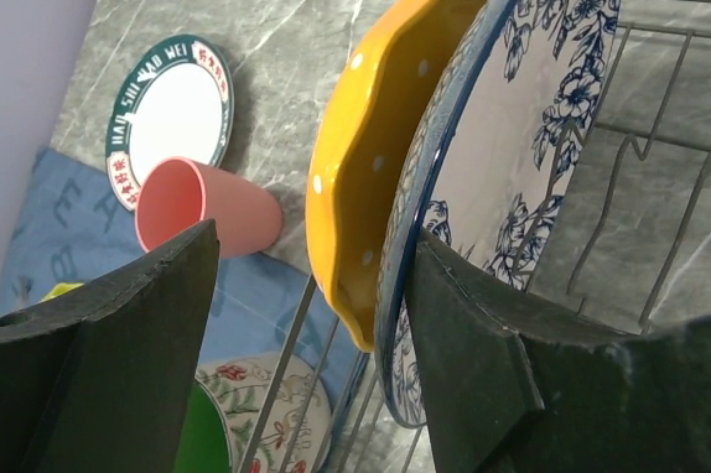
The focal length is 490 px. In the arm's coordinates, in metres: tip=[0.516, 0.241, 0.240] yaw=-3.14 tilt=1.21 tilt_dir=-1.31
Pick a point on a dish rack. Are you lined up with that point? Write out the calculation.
Dish rack: pixel (348, 448)
Where the gripper would land if lowered straight down: (500, 270)
Gap right in the image: about -0.120 m
Gap up in the image: about -0.126 m
Image right, in the arm's axes = (cos(yaw), sin(yaw)) = (cos(-3.14), sin(-3.14)) = (-1.000, -0.002)
Image up, in the arm's axes = (-sin(yaw), cos(yaw)) = (0.002, -1.000)
Move = gap right * image right + gap up * image up = -0.120 * (-1.000, -0.002) + (-0.126) * (0.002, -1.000) = (0.120, 0.126) m
New position = tip + move = (0.516, 0.241) + (0.120, 0.126) = (0.636, 0.367) m
Length of the move = sqrt(0.120^2 + 0.126^2) = 0.174 m
Lined up (within 0.02 m)? 0.174 >= 0.02, so no
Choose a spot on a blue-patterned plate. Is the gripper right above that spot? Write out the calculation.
Blue-patterned plate: pixel (525, 71)
Where the gripper would land if lowered straight down: (500, 270)
Gap right in the image: about 0.053 m
Gap up in the image: about 0.073 m
Image right, in the arm's axes = (cos(yaw), sin(yaw)) = (cos(-3.14), sin(-3.14)) = (-1.000, -0.002)
Image up, in the arm's axes = (-sin(yaw), cos(yaw)) = (0.002, -1.000)
Move = gap right * image right + gap up * image up = 0.053 * (-1.000, -0.002) + 0.073 * (0.002, -1.000) = (-0.053, -0.073) m
New position = tip + move = (0.516, 0.241) + (-0.053, -0.073) = (0.463, 0.168) m
Length of the move = sqrt((-0.053)^2 + (-0.073)^2) = 0.090 m
Lined up (within 0.02 m)? 0.090 >= 0.02, so no
